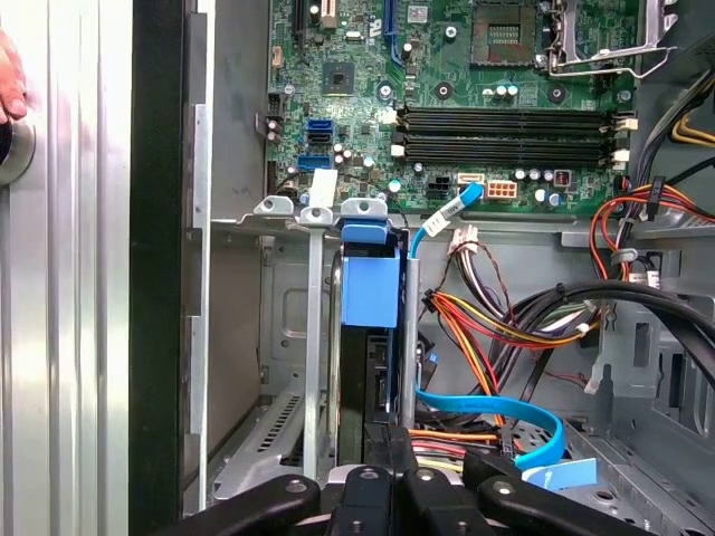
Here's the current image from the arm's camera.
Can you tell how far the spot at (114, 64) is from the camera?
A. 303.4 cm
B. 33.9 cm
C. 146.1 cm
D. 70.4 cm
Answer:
B. 33.9 cm
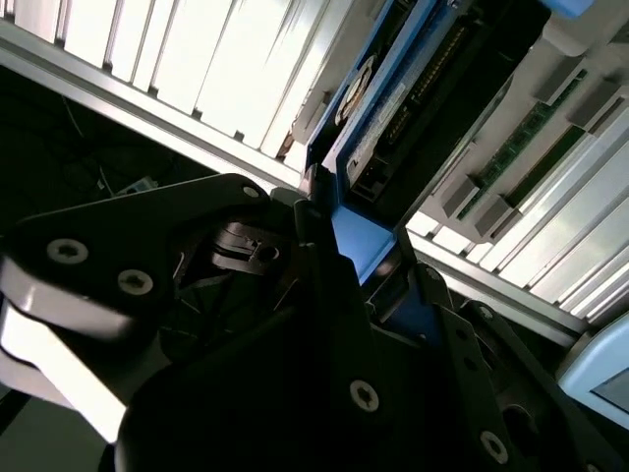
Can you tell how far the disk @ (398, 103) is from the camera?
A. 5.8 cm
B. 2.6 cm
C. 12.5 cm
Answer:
C. 12.5 cm
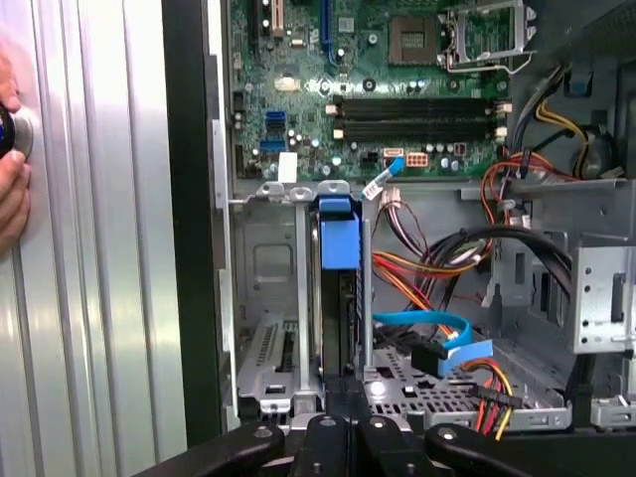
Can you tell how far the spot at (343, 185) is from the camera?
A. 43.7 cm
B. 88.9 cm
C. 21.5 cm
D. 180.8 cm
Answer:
C. 21.5 cm
